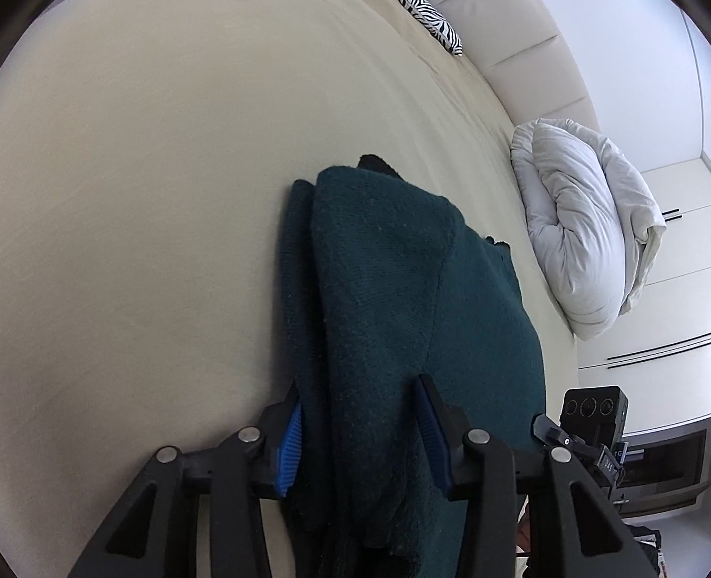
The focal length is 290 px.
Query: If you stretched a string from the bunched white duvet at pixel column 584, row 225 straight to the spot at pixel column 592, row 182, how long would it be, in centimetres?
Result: 14.6
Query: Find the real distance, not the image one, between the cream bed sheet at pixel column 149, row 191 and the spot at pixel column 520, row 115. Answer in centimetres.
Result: 189.4
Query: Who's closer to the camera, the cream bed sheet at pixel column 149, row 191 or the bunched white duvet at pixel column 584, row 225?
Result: cream bed sheet
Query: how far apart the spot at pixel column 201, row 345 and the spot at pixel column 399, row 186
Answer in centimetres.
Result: 12.4
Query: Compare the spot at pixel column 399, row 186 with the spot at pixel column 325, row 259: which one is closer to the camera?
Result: spot at pixel column 325, row 259
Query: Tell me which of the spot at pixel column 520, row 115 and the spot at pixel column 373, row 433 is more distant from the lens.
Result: spot at pixel column 520, row 115
